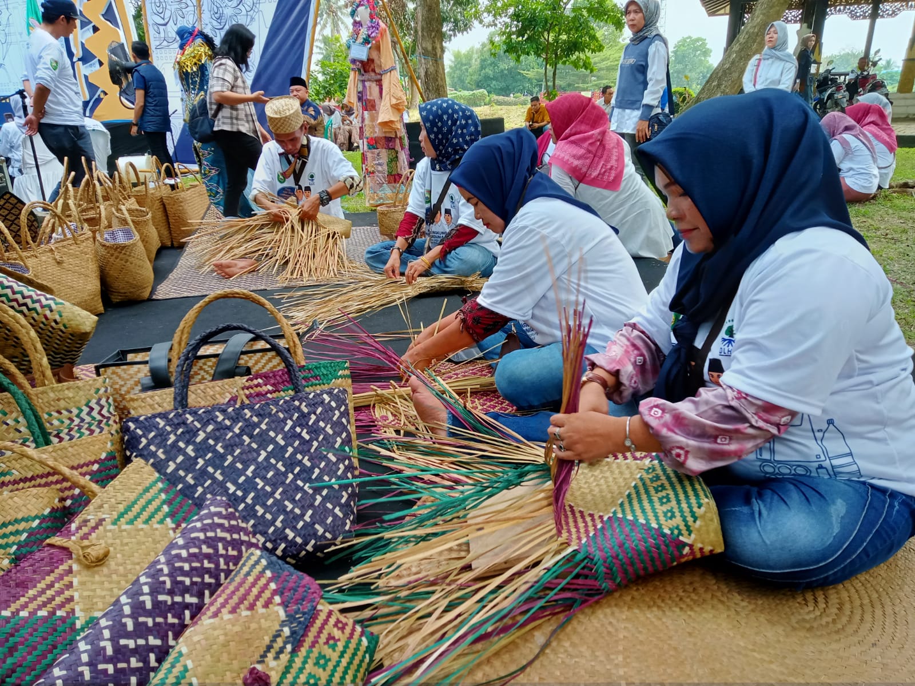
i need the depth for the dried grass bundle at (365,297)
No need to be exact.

10 ft

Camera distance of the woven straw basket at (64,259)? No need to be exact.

9 ft

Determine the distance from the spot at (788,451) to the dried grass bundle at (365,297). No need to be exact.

6 ft

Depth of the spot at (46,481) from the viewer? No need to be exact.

5 ft

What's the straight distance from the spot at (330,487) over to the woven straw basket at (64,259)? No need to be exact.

5 ft

